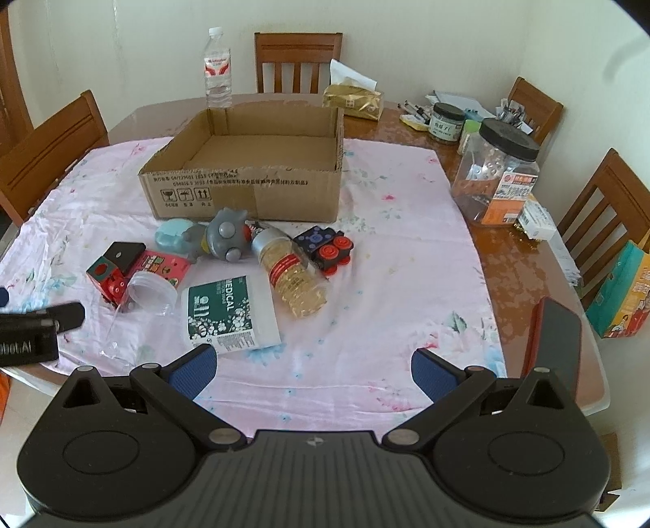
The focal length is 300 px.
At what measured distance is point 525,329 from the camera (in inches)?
11.25

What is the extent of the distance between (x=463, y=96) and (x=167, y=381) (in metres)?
1.674

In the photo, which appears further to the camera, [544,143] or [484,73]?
[484,73]

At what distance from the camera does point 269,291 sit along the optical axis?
10.03 inches

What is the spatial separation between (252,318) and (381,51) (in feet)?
4.617

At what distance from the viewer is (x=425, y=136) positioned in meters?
0.577

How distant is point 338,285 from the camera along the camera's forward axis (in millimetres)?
313

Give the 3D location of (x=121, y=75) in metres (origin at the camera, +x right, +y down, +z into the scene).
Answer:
(-1.027, -1.078, 1.075)

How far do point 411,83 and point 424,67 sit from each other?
11.3 centimetres

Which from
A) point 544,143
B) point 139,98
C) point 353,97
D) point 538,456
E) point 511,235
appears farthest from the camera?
point 139,98

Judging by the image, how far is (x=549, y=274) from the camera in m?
0.342

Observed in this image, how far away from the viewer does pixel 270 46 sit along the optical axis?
40.46 inches

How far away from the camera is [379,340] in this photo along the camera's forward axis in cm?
27.5

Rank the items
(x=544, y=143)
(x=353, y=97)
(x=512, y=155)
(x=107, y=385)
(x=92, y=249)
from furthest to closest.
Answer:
(x=544, y=143) → (x=353, y=97) → (x=92, y=249) → (x=512, y=155) → (x=107, y=385)

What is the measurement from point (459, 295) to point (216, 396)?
0.270 m

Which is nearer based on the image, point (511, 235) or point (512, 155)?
point (512, 155)

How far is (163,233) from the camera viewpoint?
1.072ft

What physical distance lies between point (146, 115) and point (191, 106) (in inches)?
5.28

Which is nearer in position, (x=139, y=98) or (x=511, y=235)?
(x=511, y=235)

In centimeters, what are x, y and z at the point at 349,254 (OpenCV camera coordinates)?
(3.8, -2.7, 33.3)

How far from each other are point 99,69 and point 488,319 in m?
1.937

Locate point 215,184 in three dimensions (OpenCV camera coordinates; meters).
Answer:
(-0.116, -0.109, 0.326)

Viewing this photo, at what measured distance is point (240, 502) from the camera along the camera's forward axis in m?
0.038
